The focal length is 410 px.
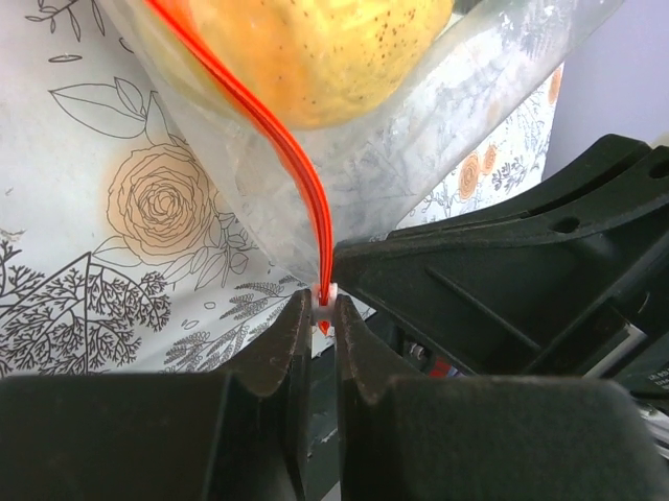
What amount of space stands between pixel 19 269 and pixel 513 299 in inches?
6.16

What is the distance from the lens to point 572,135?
506 mm

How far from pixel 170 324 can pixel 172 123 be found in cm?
7.2

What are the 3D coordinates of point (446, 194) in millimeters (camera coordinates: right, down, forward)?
(90, -44, 305)

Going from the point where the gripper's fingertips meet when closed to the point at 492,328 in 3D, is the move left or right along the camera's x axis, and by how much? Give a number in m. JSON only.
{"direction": "right", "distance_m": 0.064}

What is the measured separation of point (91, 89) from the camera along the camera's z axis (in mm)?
112

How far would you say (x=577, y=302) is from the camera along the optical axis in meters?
0.138

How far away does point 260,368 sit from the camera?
3.17 inches

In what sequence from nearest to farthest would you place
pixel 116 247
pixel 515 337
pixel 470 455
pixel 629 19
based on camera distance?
pixel 470 455
pixel 116 247
pixel 515 337
pixel 629 19

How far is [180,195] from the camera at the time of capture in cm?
14.1

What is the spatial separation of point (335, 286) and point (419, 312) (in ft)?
0.111

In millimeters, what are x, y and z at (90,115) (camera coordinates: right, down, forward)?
(-66, -39, 113)

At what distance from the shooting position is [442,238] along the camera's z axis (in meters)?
0.142

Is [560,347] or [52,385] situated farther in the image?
[560,347]

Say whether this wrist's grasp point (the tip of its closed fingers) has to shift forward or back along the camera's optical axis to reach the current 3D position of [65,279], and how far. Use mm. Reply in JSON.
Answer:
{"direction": "back", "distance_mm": 30}

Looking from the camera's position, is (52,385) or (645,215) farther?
(645,215)

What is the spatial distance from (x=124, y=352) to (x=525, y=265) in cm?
14.2

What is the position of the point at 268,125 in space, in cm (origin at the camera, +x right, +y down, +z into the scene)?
(-1.5, -3.3, 10.5)

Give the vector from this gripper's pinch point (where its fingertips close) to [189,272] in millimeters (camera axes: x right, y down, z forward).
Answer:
(-49, -11, 3)

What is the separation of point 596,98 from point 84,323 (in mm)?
566

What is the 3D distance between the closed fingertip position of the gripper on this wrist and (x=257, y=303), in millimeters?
45

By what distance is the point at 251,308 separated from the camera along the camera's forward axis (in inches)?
7.14

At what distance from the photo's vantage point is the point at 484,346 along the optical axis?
6.18 inches

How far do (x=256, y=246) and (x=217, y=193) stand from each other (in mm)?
31

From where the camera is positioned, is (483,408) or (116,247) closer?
(483,408)

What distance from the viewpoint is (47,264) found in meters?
0.115

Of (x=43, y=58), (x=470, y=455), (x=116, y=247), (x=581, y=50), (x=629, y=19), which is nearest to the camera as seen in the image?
(x=470, y=455)
